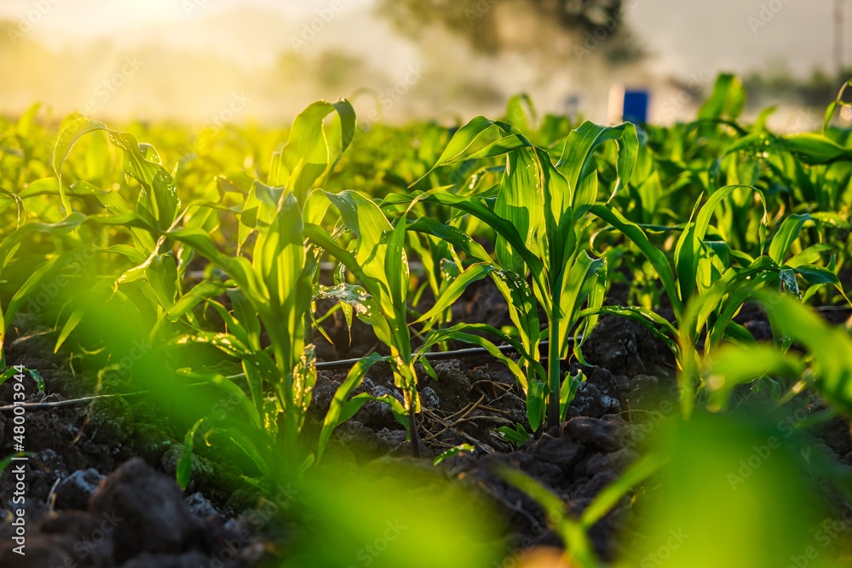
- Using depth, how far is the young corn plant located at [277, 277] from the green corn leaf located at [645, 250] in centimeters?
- 45 cm
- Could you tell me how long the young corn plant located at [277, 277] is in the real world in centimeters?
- 38 cm
